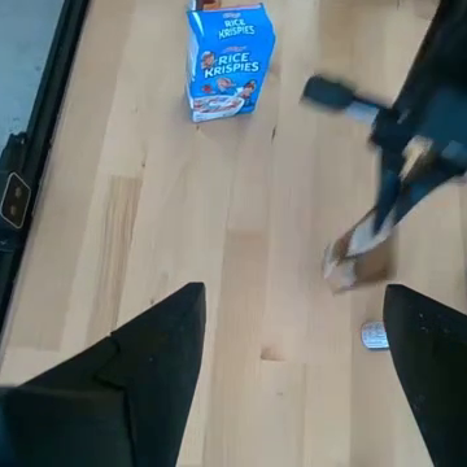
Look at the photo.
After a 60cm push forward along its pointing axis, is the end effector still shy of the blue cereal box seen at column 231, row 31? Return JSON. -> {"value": false}
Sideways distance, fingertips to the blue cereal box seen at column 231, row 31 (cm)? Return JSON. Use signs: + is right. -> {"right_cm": -3.6}
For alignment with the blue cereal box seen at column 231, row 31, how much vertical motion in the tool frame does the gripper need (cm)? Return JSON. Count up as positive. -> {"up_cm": 9.0}
